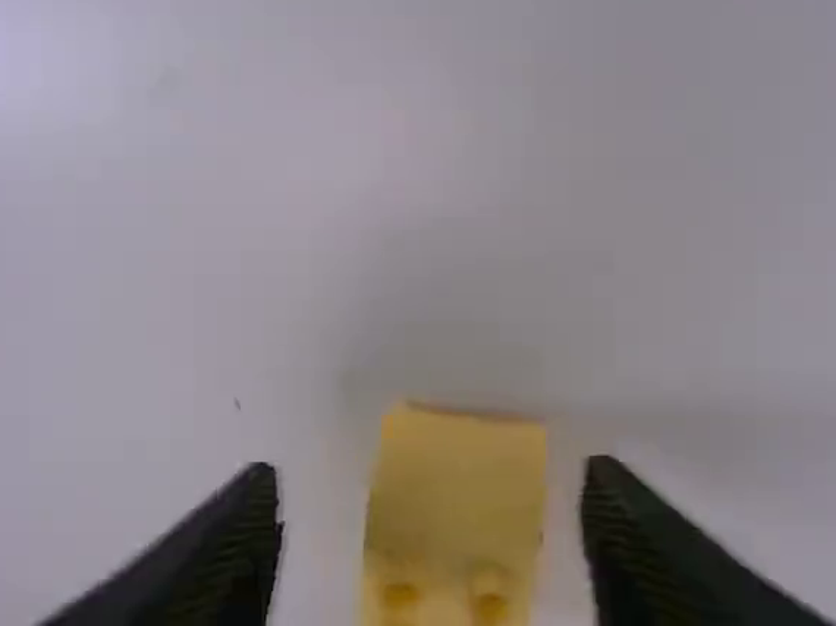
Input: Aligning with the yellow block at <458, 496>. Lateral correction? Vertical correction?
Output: 0.4 cm right, then 0.3 cm down
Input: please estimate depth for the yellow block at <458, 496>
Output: 9.7 cm
